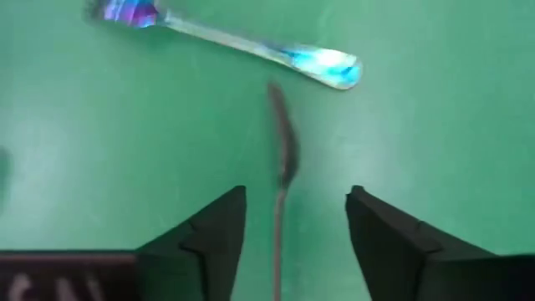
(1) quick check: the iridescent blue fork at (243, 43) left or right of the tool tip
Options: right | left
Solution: left
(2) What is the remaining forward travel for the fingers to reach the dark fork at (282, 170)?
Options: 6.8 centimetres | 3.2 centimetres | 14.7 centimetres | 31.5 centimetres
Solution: 6.8 centimetres
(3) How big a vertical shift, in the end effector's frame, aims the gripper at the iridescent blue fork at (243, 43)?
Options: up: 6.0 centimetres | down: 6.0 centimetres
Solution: up: 6.0 centimetres
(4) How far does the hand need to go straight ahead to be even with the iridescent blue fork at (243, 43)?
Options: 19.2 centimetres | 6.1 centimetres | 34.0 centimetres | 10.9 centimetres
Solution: 10.9 centimetres
